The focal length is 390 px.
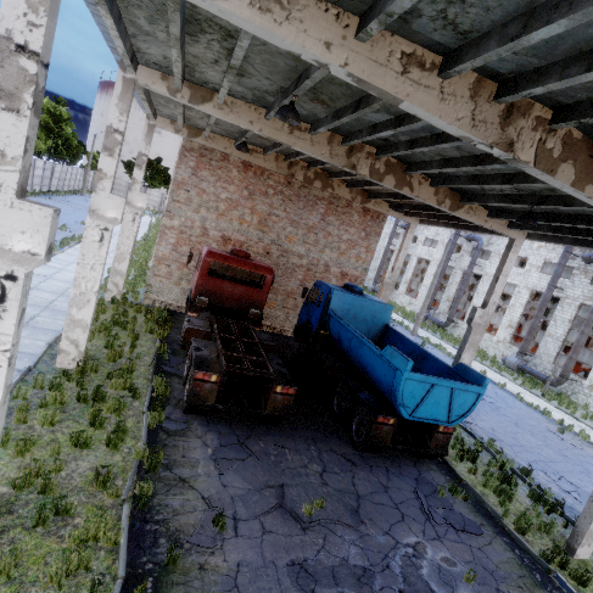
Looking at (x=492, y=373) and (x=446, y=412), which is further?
(x=492, y=373)

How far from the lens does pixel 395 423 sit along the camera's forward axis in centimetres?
1069

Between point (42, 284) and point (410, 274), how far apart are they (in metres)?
42.4

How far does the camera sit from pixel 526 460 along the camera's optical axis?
14322mm

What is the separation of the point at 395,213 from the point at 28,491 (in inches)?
706

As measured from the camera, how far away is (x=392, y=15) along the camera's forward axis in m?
4.21

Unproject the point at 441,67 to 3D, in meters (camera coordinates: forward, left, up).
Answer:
(5.27, -1.96, 3.07)

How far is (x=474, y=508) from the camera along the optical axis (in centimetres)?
1013

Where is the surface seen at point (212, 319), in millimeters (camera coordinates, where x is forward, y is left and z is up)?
(13784, 2934, -829)

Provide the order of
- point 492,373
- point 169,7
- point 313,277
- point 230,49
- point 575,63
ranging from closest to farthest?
1. point 575,63
2. point 169,7
3. point 230,49
4. point 313,277
5. point 492,373

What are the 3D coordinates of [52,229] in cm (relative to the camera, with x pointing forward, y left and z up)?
(473, 287, 78)

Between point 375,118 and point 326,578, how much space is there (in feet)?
30.7

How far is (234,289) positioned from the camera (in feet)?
50.6

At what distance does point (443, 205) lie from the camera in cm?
1260

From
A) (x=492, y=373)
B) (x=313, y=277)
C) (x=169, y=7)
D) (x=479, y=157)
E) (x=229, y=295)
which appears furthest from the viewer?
(x=492, y=373)

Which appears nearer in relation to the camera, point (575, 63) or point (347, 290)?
point (575, 63)

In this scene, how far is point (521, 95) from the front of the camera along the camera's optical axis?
5231mm

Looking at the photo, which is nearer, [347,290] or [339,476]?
[339,476]

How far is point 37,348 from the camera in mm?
11366

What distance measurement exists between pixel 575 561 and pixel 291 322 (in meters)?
14.5

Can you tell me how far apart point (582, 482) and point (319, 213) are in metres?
15.6

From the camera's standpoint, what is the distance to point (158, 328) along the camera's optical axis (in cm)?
1556

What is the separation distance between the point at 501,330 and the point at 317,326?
26356mm
